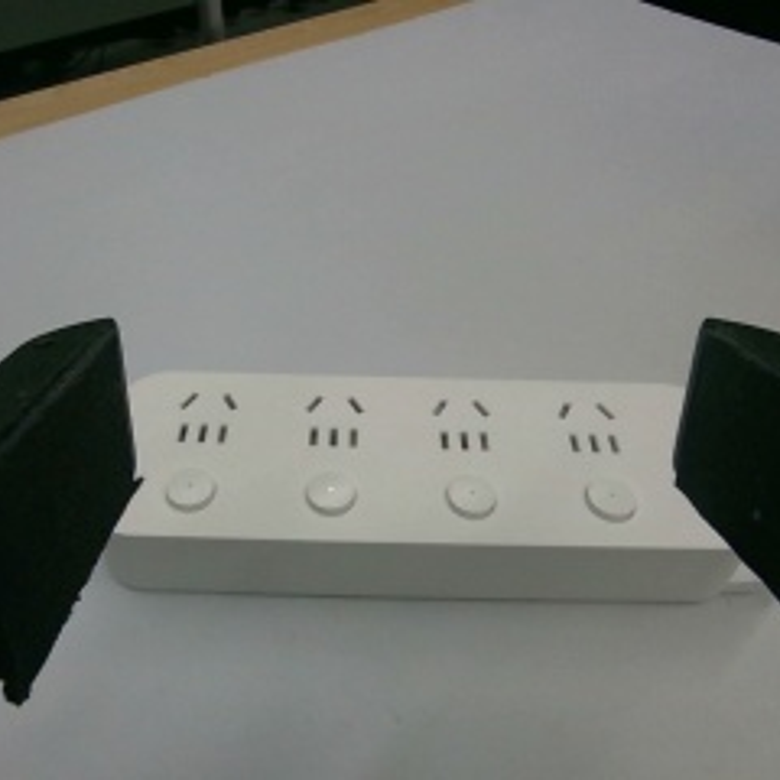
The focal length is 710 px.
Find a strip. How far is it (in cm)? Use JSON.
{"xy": [407, 485], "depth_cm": 21.4}
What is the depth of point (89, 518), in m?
0.089
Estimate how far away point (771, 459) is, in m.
0.085
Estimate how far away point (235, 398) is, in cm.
23.9
